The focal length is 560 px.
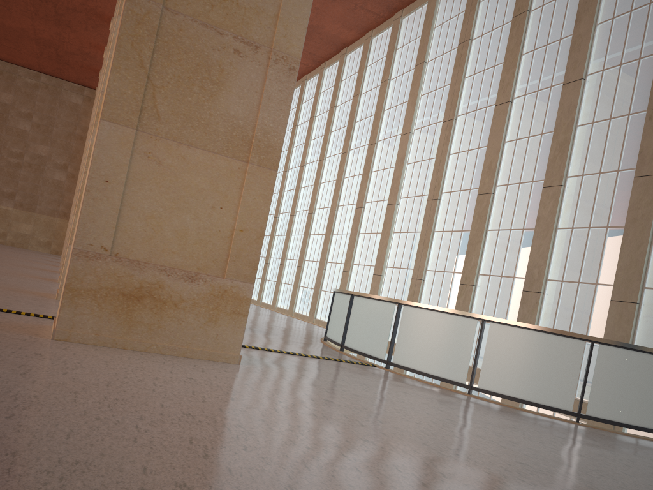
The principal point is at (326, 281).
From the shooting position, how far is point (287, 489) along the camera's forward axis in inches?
172

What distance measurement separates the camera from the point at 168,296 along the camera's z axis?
9.47 metres

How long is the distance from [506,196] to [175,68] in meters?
14.3

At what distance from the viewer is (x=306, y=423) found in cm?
661

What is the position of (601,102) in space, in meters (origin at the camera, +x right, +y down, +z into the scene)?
(8.49, -5.55, 17.45)

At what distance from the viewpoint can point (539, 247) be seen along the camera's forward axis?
18378mm

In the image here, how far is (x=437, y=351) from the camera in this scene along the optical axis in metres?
12.9

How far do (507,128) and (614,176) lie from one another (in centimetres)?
549

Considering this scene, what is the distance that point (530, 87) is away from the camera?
20387mm

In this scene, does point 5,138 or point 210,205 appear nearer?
point 210,205

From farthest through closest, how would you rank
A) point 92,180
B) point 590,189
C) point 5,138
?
point 5,138 → point 590,189 → point 92,180

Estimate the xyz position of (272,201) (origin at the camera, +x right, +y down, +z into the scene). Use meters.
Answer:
(-4.21, -6.30, 44.07)

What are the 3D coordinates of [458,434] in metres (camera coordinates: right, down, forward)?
(1.82, 2.11, 7.78)

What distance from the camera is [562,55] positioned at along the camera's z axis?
19.3m

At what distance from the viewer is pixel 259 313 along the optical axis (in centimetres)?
2694

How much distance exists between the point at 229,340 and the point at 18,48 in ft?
170

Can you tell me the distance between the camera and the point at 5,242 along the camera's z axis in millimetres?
55362

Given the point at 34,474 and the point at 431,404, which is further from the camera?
the point at 431,404

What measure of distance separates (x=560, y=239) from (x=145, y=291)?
44.4 ft

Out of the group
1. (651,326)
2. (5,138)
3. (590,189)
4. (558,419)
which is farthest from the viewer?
(5,138)

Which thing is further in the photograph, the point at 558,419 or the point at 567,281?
the point at 567,281

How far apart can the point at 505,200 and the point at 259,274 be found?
26.1 m

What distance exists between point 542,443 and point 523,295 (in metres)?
10.9
